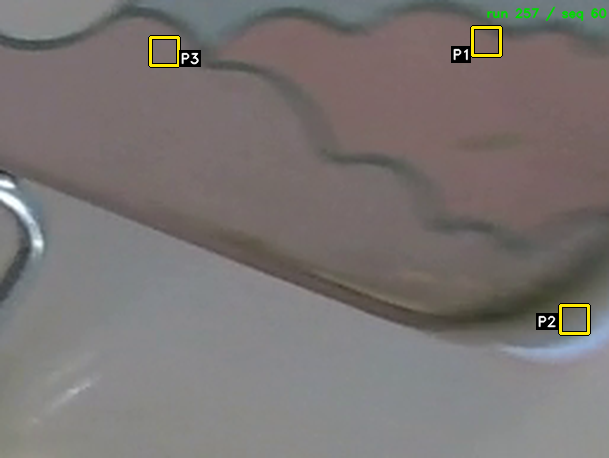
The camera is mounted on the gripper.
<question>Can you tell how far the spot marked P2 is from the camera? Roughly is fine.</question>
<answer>In camera coordinates, the spot marked P2 has a depth of 0.07 m.</answer>
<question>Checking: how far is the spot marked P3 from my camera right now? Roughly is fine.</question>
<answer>The depth of the spot marked P3 is 0.08 m.</answer>
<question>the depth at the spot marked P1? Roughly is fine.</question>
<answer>The spot marked P1 sits 0.07 m from the camera.</answer>
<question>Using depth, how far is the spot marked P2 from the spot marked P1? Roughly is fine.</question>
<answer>The distance separating the spot marked P2 and the spot marked P1 is roughly 0.02 m.</answer>
